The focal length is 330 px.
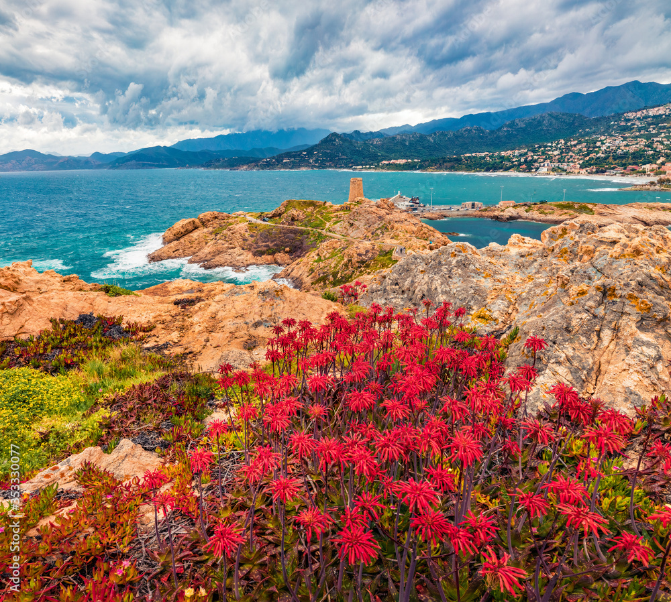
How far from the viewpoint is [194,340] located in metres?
12.9

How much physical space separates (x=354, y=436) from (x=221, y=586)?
219 cm

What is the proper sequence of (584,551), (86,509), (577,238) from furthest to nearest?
(577,238), (86,509), (584,551)

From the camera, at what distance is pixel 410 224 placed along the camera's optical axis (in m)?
61.3

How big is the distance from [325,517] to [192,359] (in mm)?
9825

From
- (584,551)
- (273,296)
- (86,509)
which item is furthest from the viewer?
(273,296)

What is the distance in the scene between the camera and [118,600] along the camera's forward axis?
11.8 feet

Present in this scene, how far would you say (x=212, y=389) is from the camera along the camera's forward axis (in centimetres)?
931

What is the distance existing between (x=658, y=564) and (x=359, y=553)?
385cm

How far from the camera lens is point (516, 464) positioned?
18.0ft

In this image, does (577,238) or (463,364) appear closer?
(463,364)

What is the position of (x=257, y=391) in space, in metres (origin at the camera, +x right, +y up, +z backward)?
(-1.27, -1.46, -5.35)

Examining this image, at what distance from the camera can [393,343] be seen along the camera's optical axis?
26.1 feet

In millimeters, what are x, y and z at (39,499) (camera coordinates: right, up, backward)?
(-4530, -3039, -5055)

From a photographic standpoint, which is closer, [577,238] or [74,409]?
[74,409]

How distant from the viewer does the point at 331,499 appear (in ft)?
15.4

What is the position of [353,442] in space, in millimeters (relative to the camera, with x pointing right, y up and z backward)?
(212, -1630, -3789)

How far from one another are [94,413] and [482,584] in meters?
8.97

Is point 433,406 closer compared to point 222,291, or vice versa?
point 433,406

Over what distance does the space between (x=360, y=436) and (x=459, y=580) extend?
1.80 meters

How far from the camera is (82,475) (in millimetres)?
5660

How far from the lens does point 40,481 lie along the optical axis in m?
5.75

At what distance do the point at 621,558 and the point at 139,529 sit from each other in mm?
6102
